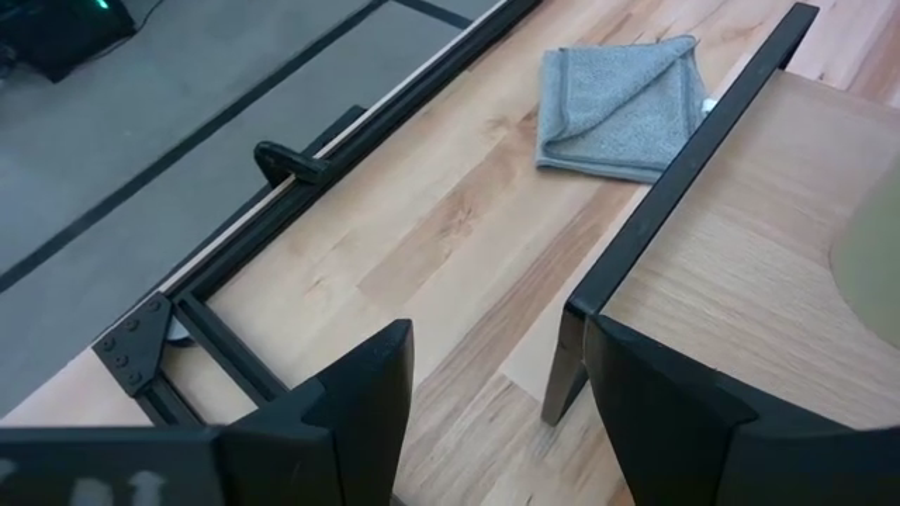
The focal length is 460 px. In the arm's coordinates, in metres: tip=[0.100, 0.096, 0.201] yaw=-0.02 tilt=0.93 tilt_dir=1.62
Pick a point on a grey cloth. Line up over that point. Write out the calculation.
Grey cloth: pixel (623, 86)
Spot straight below the gripper: (500, 471)
Error right in the image ≈ 0.133 m
Error up in the image ≈ 0.328 m
Image right, in the arm's axes = (cos(yaw), sin(yaw)) = (cos(-0.02), sin(-0.02)) = (1.000, -0.020)
Image up, in the arm's axes = (-sin(yaw), cos(yaw)) = (0.020, 1.000)
Move = error right * image right + error up * image up = 0.133 * (1.000, -0.020) + 0.328 * (0.020, 1.000) = (0.140, 0.325) m
Target = tip + move = (0.100, 0.096) + (0.140, 0.325) = (0.240, 0.421) m
Distance to move = sqrt(0.140^2 + 0.325^2) = 0.354 m
Lined up before the move (within 0.02 m)? 0.354 >= 0.02, so no
